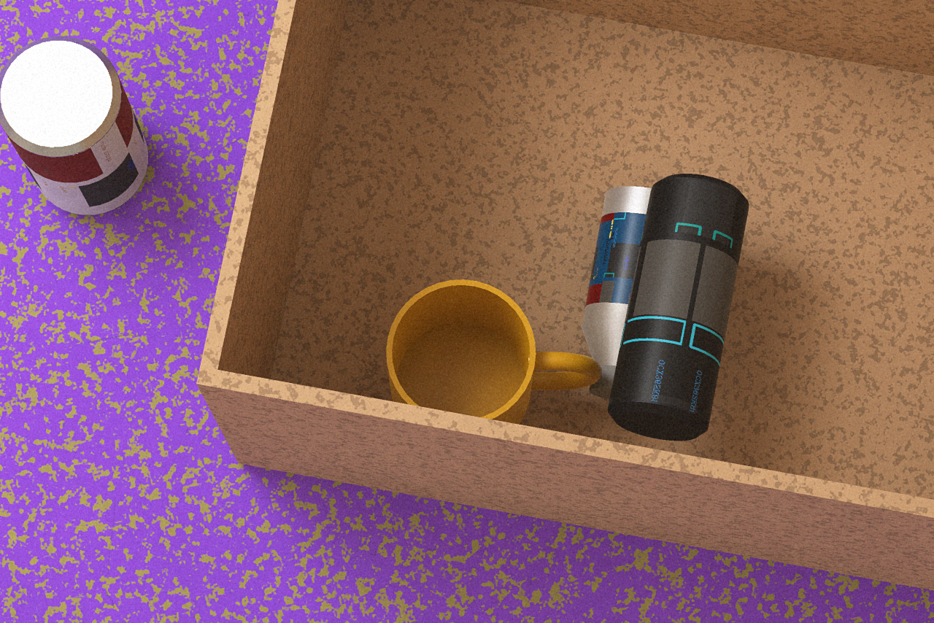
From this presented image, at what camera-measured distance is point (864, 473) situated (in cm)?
133.9

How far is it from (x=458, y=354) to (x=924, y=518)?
1.059 ft

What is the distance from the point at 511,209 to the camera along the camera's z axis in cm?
137.3

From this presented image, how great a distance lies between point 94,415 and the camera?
134.8 cm

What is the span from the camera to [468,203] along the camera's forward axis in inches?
54.09

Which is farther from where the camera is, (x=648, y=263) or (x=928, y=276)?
(x=928, y=276)

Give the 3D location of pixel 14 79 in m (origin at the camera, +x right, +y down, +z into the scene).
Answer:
(-0.236, -0.121, 1.265)

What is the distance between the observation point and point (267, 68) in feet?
3.817

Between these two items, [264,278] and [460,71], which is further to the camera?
[460,71]

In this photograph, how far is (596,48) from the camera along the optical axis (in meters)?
1.395

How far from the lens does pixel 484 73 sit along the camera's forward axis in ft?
4.565

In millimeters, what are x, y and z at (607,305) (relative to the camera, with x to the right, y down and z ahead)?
(76, -3, 1313)

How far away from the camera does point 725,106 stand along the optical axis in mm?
1387

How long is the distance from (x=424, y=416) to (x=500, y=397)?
0.222 m

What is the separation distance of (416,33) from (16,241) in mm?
256

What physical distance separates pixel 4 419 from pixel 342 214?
0.220 metres

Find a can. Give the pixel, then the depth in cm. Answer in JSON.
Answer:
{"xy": [678, 308], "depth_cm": 125.5}
